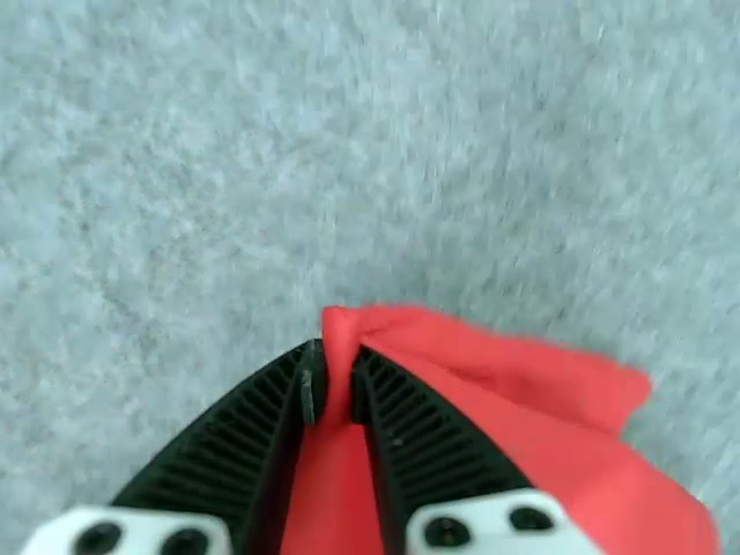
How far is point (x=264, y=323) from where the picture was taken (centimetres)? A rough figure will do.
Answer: The distance from the camera to point (x=264, y=323) is 16 cm.
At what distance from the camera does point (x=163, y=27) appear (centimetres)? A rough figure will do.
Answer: In camera coordinates, point (x=163, y=27) has a depth of 14 cm.
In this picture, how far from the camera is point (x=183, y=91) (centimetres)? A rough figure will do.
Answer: The z-distance from the camera to point (x=183, y=91) is 15 cm.
